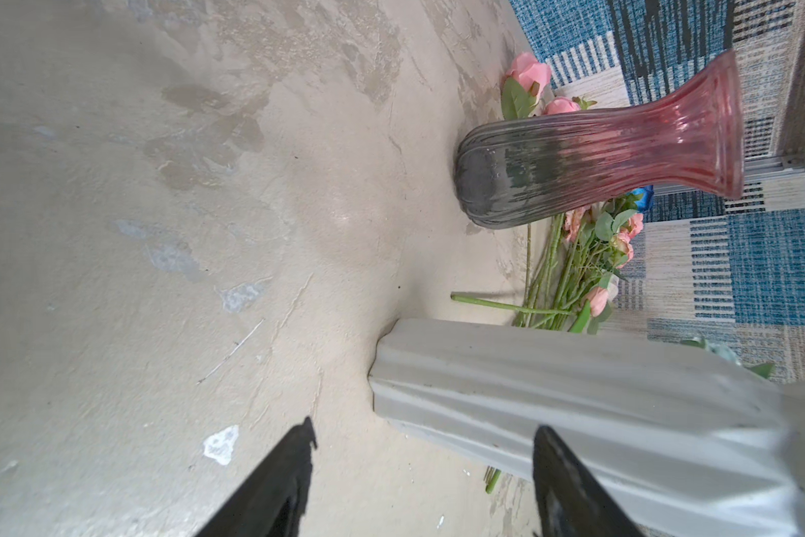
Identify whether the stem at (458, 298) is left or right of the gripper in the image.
right
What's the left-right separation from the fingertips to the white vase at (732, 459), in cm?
right by 11.8 centimetres
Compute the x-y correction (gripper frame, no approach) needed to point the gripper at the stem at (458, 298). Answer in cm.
right by 3.8 centimetres, down by 10.5 centimetres
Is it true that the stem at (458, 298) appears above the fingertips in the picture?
yes
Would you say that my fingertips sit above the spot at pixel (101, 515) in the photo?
yes
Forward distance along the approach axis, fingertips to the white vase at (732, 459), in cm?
2.0 centimetres
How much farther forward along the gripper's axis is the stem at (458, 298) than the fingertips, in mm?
225 millimetres
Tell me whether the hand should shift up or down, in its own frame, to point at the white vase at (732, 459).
down
